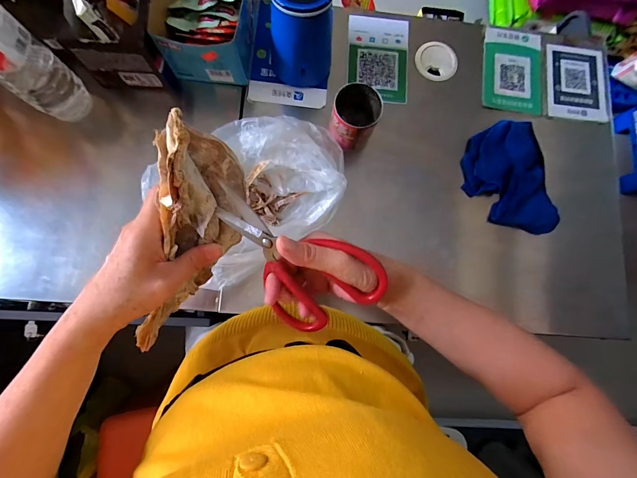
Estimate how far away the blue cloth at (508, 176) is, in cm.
44.7
